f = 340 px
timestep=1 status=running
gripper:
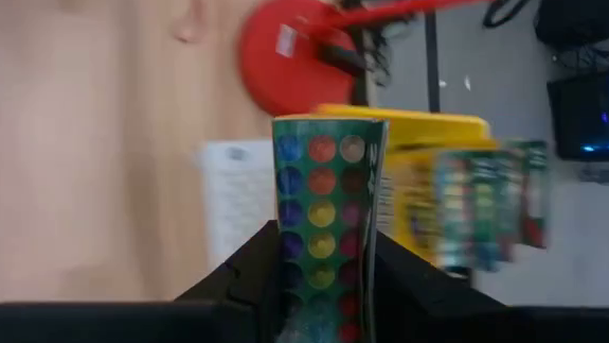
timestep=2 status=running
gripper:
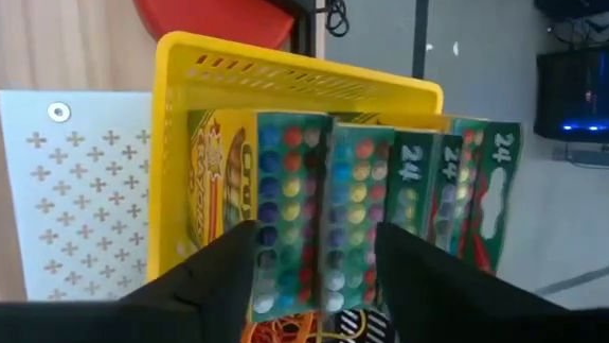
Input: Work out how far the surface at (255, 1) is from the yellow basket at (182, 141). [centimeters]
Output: 20.5 centimetres.
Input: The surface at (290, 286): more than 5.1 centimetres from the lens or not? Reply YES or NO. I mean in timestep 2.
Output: YES.
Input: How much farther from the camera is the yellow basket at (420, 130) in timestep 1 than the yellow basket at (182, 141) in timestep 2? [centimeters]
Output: 11.5 centimetres.
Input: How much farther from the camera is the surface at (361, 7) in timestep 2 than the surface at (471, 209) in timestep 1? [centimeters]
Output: 112.9 centimetres.
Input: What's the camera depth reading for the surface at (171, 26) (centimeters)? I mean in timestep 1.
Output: 35.5 centimetres.
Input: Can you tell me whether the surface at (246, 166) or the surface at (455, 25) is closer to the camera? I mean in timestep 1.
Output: The surface at (246, 166).
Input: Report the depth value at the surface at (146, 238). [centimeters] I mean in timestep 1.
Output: 34.7 centimetres.
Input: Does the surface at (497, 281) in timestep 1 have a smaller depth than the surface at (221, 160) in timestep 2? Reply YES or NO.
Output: NO.
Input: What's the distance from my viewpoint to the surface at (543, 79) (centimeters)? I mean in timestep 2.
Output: 187.9 centimetres.
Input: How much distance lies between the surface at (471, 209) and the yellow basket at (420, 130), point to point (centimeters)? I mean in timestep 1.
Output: 7.8 centimetres.
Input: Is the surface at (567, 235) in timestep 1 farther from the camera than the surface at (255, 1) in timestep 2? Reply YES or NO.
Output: YES.
